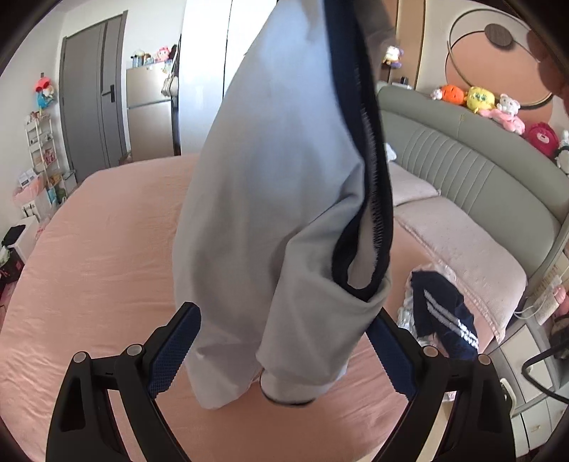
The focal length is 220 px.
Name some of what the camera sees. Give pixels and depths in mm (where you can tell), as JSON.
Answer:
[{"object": "pink pillows", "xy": [462, 245], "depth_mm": 620}, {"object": "grey-green headboard", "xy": [473, 171]}, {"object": "pink bed", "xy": [92, 270]}]

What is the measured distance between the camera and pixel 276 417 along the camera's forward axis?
277 mm

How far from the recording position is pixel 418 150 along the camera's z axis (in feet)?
3.24

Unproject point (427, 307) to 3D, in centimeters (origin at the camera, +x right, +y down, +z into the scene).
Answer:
(32.9, 14.3, 40.4)

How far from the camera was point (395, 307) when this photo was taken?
476 mm

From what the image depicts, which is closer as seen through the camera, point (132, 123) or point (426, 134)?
point (426, 134)

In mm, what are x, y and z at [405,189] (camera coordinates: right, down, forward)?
(591, -264, 913)

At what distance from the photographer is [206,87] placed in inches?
55.87

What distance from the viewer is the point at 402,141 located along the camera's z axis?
3.537 feet

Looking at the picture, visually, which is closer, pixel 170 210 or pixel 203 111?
pixel 170 210

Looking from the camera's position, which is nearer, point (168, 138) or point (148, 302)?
point (148, 302)

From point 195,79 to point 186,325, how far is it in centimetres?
198.7

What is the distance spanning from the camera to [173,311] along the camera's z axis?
410mm

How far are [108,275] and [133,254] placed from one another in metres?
0.10

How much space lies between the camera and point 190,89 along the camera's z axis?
1.38m

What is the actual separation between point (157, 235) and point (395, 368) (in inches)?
26.32

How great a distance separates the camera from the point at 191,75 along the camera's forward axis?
1294 millimetres

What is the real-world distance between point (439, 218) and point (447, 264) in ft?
0.81
